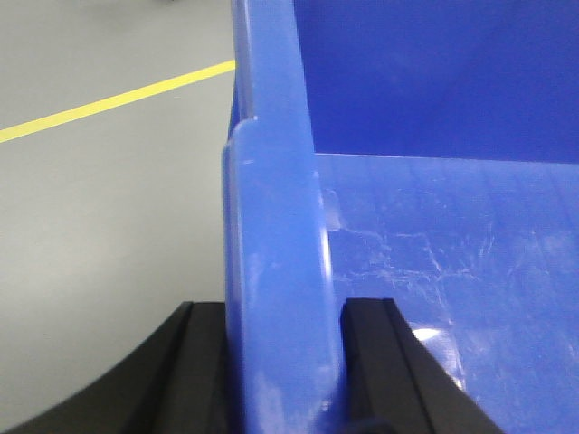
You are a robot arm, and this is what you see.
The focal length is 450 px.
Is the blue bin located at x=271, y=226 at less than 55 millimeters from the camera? no
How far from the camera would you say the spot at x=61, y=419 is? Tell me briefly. Depth: 65 millimeters.
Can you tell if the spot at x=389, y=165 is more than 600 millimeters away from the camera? no
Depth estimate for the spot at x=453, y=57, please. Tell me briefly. 250 millimeters from the camera.
